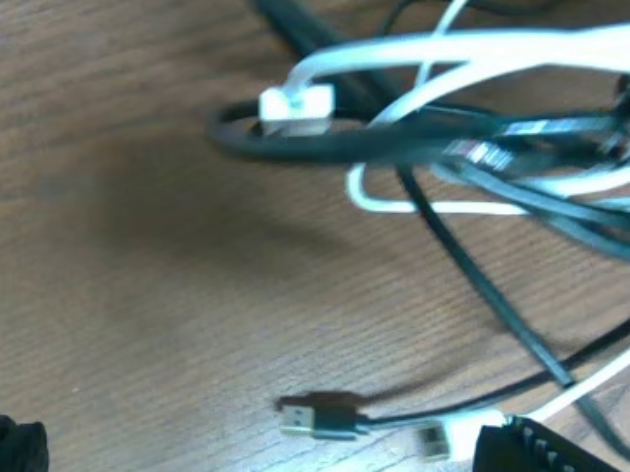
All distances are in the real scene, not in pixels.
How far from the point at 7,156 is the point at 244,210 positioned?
0.359 ft

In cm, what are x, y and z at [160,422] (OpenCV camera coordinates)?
(-6.5, 7.8, 22.7)

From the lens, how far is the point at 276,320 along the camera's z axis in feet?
0.789

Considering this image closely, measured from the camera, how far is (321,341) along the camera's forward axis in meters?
0.241

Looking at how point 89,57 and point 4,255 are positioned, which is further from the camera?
point 89,57

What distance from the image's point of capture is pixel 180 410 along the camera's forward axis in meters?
0.229

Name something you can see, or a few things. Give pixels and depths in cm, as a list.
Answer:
- white plug (433, 445): 23.8 cm
- black USB plug (315, 417): 23.4 cm

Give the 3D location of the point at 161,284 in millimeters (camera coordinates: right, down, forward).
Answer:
(-67, 21, 238)

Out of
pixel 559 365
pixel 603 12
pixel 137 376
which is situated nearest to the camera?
pixel 137 376

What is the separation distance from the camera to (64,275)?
0.234 meters

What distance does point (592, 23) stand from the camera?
284mm

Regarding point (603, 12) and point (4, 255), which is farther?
point (603, 12)

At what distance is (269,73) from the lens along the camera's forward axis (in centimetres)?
26.2

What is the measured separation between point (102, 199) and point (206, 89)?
0.228ft

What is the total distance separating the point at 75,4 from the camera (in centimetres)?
25.8

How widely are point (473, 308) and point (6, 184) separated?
0.213 metres

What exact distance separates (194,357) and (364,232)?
9.2cm

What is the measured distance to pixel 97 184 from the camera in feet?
0.798
